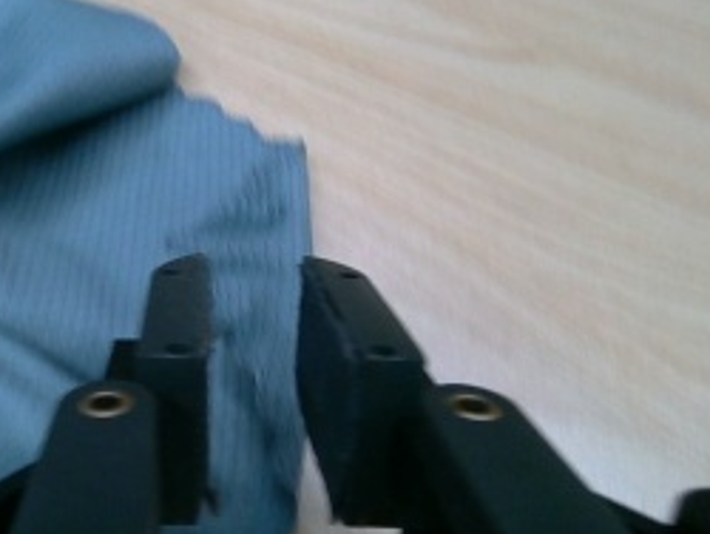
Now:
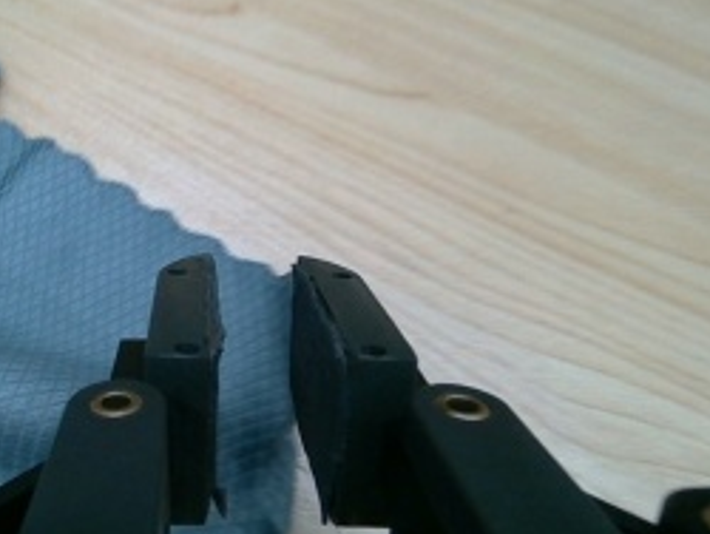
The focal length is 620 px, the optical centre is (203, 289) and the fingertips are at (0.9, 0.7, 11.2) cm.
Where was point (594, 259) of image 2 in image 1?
out of view
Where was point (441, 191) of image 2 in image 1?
[551, 145]
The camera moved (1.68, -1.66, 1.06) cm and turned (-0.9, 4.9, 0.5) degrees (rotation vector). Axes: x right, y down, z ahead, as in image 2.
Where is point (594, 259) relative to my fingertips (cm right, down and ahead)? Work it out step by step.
Match in image 1: out of view, so can't triangulate
Estimated depth ≈ 15.4 cm
Right of the camera = (x − centre x) × depth ÷ focal length = (594 − 203) × 15.4 ÷ 620 = 9.7 cm
Down from the camera = (y − centre y) × depth ÷ focal length = (259 − 289) × 15.4 ÷ 620 = -0.7 cm
Offset = (right, down, depth) − fingertips = (9.7, -0.7, 15.4) − (0.9, 0.7, 11.2) = (8.8, -1.4, 4.2) cm
Between the fingers? no
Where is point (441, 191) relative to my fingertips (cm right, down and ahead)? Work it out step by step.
Match in image 1: (551, 145)
Lens distortion: small
Without the rotation = (551, 145) rotated by (0.9, -4.9, -0.5) degrees = (484, 138)
Parallax in y = 138 − 191 = -53 px
Pixels from centre = 138 − 289 = -151 px
Depth = (focal length × move down − pixels from centre × move ahead) ÷ parallax = (620 × (-1.66) − (-151) × 1.06) ÷ (-53) = (-1029.2 − (-160.06)) ÷ (-53) = -869.14 ÷ (-53) = 16.4 cm
Right of the camera = (x − centre x) × depth ÷ focal length = (441 − 203) × 16.4 ÷ 620 = 6.3 cm
Down from the camera = (y − centre y) × depth ÷ focal length = (191 − 289) × 16.4 ÷ 620 = -2.6 cm
Offset = (right, down, depth) − fingertips = (6.3, -2.6, 16.4) − (0.9, 0.7, 11.2) = (5.4, -3.3, 5.2) cm
Between the fingers? no
